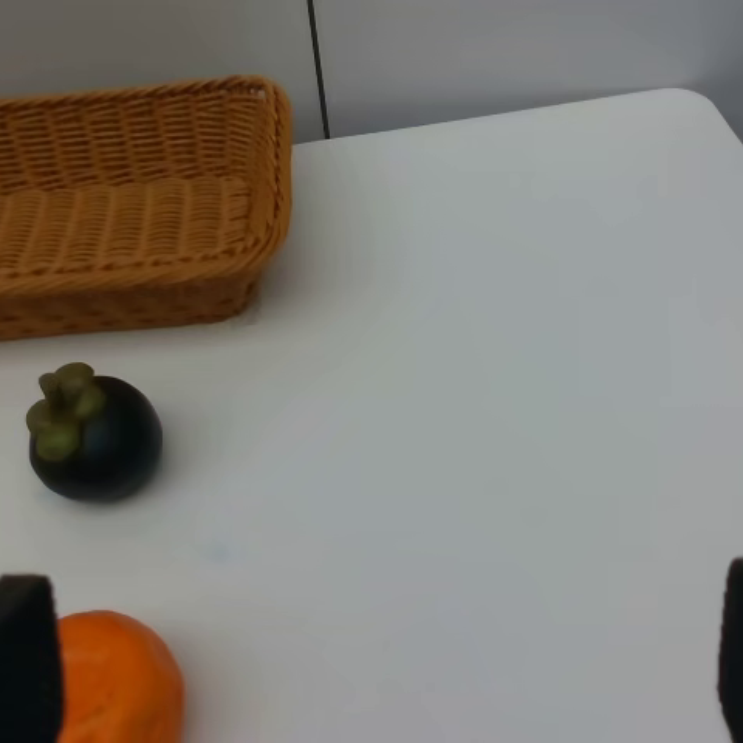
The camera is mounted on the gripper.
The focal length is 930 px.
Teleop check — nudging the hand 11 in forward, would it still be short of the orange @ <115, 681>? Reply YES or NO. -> NO
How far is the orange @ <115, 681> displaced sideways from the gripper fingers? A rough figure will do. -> 10 cm left to line up with the orange @ <115, 681>.
